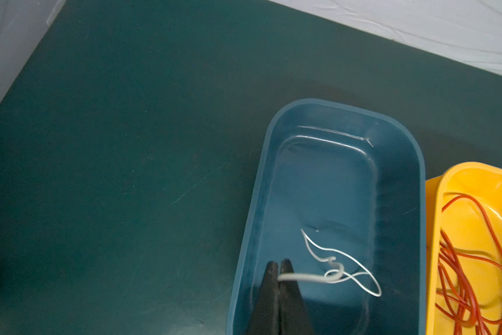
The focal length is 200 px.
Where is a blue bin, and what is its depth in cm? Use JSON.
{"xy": [341, 180], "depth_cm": 25.0}
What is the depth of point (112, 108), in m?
0.25
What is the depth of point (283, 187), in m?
0.24
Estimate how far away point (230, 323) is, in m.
0.15
